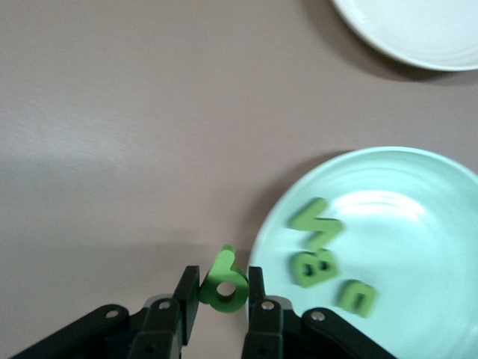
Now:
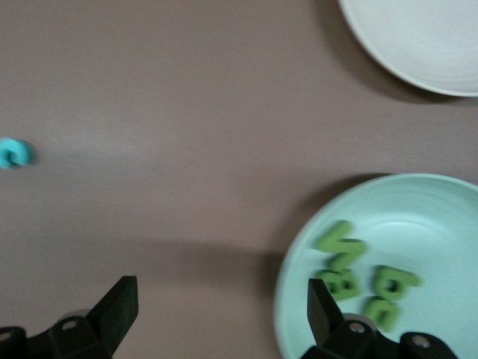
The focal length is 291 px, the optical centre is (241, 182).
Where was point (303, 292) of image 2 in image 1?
[277, 274]
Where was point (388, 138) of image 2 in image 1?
[366, 113]
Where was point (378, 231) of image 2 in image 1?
[356, 210]
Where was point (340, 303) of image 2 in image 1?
[316, 286]
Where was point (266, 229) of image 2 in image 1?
[238, 206]
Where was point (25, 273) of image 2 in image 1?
out of view
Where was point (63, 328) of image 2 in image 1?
on the gripper
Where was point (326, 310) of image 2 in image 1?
on the gripper
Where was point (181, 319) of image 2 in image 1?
hidden
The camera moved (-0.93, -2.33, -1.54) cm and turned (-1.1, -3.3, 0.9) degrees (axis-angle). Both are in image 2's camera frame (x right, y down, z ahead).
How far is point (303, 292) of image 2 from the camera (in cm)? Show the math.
Match in image 1: (277, 274)
Lens distortion: small
Without the rotation = (277, 274) rotated by (1.1, 3.3, -0.9) degrees = (295, 268)
Shift in y = 268 - 292 = -24 px
Pixels from centre = 268 - 182 = 86 px
Depth = (focal length * move down - pixels from centre * move ahead) / shift = (291 * (-2.33) - 86 * (-1.54)) / (-24) = (-678.03 - (-132.44)) / (-24) = -545.59 / (-24) = 22.7 cm
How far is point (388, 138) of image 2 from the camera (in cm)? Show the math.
Match in image 1: (366, 113)
Lens distortion: small
Without the rotation = (366, 113) rotated by (1.1, 3.3, -0.9) degrees = (386, 103)
Shift in y = 103 - 138 = -35 px
Pixels from centre = 103 - 182 = -79 px
Depth = (focal length * move down - pixels from centre * move ahead) / shift = (291 * (-2.33) - (-79) * (-1.54)) / (-35) = (-678.03 - 121.66) / (-35) = -799.69 / (-35) = 22.8 cm
